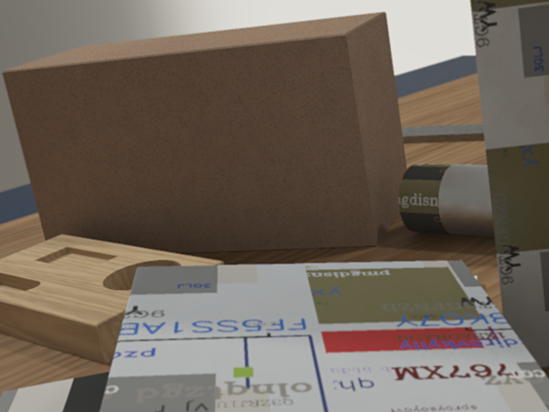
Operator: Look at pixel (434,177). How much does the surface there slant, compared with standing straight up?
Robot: 57°.
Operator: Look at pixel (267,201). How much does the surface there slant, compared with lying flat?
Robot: 90°.
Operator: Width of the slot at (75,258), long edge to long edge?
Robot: 0.7 in.
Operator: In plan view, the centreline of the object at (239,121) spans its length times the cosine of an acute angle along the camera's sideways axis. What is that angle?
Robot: 21°.
